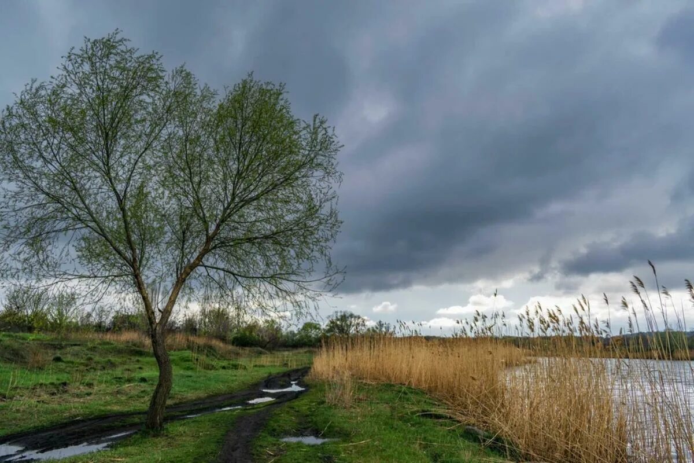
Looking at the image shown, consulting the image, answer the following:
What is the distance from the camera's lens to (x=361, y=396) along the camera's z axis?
41.9ft

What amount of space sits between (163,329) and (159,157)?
12.6ft

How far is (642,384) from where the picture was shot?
6.99m

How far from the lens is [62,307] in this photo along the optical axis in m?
9.23

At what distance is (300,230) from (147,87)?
4.55 m

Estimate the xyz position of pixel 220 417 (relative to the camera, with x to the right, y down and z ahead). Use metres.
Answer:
(-3.05, 4.47, 10.90)

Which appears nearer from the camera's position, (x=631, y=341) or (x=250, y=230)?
(x=631, y=341)

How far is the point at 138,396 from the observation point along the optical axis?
1491 cm

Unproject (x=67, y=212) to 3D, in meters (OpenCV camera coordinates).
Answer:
(-5.78, -0.40, 9.37)

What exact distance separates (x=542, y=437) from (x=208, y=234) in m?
7.63

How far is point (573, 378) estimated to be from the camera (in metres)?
8.05

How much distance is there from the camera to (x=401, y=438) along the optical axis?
8.60 meters

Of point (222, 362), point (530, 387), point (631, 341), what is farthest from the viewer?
point (222, 362)

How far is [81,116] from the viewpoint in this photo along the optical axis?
9.23 metres

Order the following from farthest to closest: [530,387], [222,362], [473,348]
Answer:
1. [222,362]
2. [473,348]
3. [530,387]

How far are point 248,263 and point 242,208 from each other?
4.17ft

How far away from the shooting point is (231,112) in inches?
400

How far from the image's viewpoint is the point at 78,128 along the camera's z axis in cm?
925

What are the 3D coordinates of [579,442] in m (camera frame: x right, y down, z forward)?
(3.86, 3.50, 7.52)

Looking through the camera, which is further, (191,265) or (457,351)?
(457,351)

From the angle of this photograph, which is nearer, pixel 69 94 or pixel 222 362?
pixel 69 94

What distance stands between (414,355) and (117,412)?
909cm

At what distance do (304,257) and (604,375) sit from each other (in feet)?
20.5
